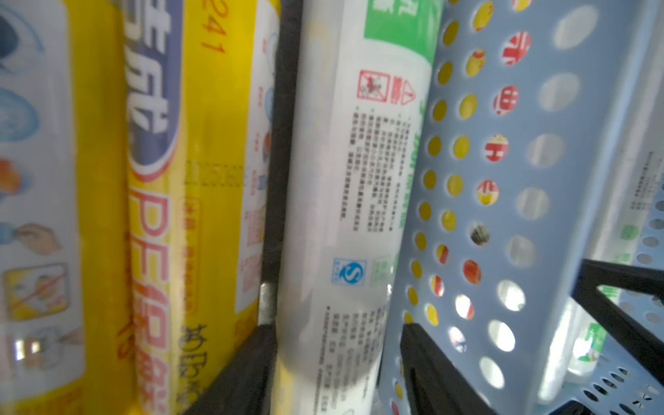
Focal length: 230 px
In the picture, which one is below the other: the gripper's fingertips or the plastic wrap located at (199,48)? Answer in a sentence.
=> In the picture, the gripper's fingertips are below the plastic wrap located at (199,48).
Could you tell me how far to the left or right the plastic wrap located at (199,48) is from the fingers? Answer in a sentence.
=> Centering the tool tip on the plastic wrap located at (199,48) calls for a sideways translation of 0.033 m to the left.
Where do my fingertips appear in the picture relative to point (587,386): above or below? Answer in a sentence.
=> The fingertips appear above point (587,386) in the picture.
